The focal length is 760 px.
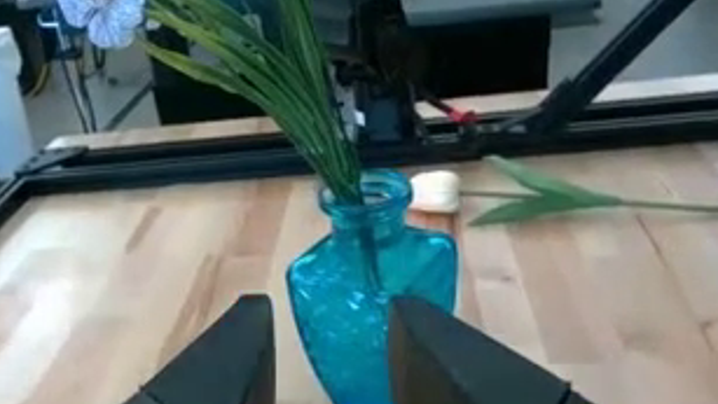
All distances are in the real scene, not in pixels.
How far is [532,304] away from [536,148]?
0.789ft

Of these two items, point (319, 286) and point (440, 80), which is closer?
point (319, 286)

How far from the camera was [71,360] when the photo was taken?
0.476 m

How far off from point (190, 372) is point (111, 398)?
397mm

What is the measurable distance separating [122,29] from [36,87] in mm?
3985

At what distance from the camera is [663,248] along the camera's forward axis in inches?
21.34

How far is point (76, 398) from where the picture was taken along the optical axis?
0.441 m

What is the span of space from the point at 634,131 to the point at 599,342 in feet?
0.978

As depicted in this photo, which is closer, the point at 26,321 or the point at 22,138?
the point at 26,321

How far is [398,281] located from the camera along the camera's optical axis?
1.210 ft

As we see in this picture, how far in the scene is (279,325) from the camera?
19.49 inches

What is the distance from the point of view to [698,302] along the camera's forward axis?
483 millimetres

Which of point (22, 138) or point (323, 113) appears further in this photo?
point (22, 138)

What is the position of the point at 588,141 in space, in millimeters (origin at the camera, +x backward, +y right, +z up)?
(-699, 199, 54)

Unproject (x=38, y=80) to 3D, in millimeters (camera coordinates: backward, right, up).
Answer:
(-3862, -1717, 651)

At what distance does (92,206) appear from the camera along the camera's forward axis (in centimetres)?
69.5

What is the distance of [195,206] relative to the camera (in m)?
0.674

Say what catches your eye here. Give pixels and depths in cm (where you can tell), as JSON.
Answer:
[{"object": "cream tulip", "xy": [632, 197], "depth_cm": 61.2}, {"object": "turquoise vase", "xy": [373, 316]}]
